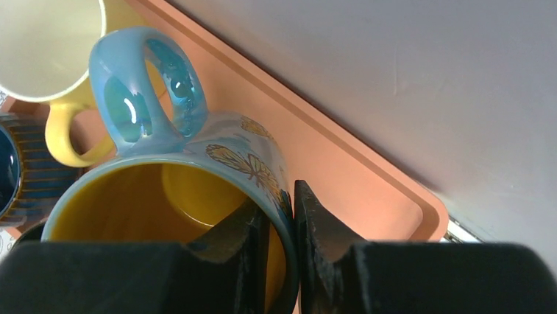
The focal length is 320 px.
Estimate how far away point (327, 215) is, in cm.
10.0
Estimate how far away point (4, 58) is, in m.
0.182
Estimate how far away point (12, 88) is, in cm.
17.4
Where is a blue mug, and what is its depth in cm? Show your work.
Position in the image: (19, 181)
Edge pixels: (25, 115), (25, 223)
Span in pixels = 223 - 115 = 108 px
Physical span ≈ 7.8 cm
Distance from the camera = focal length * physical span / span in pixels = 320 * 7.8 / 108 = 23.1 cm
